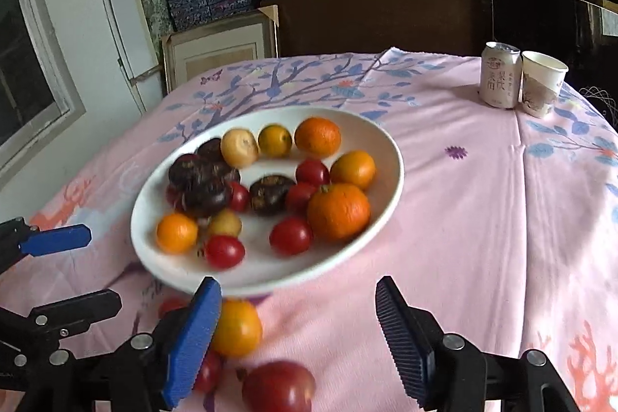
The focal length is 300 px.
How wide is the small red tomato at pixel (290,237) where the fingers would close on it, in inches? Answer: It measures about 1.2 inches.
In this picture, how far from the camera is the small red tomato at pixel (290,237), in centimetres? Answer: Depth: 21.5 centimetres.
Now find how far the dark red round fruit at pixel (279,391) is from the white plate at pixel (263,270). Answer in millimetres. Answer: About 102 millimetres, straight-line.
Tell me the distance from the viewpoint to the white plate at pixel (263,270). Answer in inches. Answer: It's about 8.8 inches away.
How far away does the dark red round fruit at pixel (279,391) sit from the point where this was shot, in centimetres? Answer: About 13.4 centimetres from the camera.
